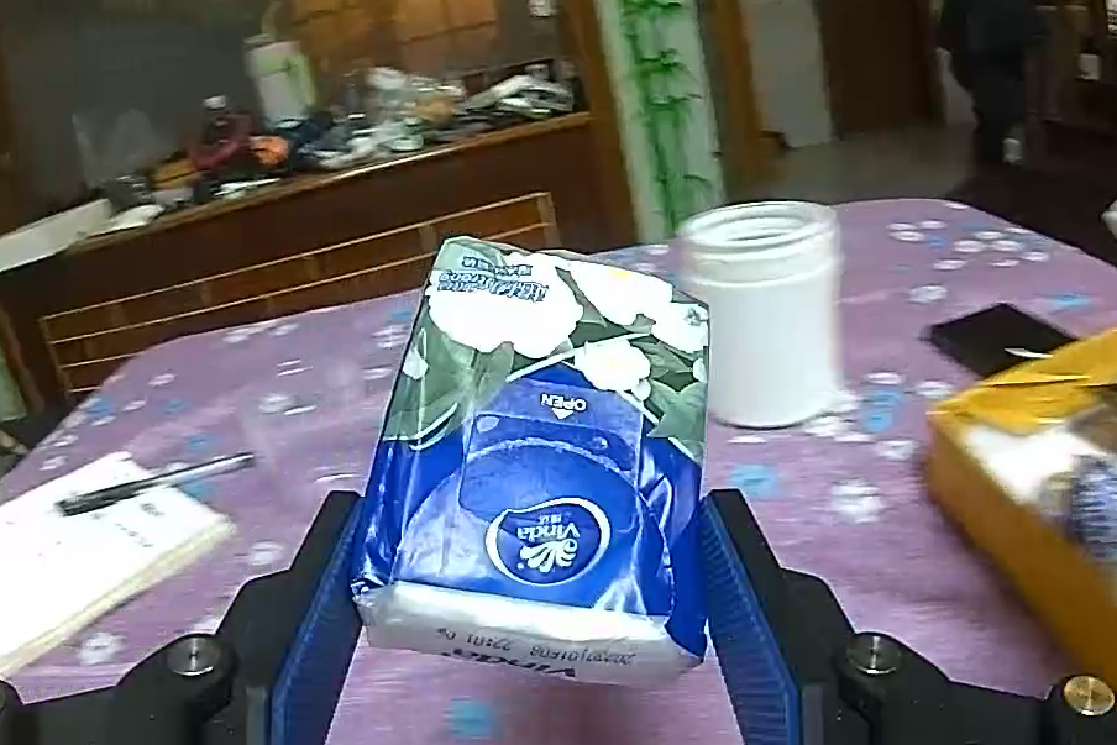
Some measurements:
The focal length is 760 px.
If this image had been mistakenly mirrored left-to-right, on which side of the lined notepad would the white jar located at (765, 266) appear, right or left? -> Left.
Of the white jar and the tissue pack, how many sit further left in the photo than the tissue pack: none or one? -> None.
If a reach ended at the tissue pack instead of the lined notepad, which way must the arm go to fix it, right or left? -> Left.
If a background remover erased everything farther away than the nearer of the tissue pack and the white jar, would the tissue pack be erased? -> No.
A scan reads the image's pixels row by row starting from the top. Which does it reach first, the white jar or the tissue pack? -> The white jar.
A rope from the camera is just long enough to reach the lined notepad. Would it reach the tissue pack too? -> Yes.
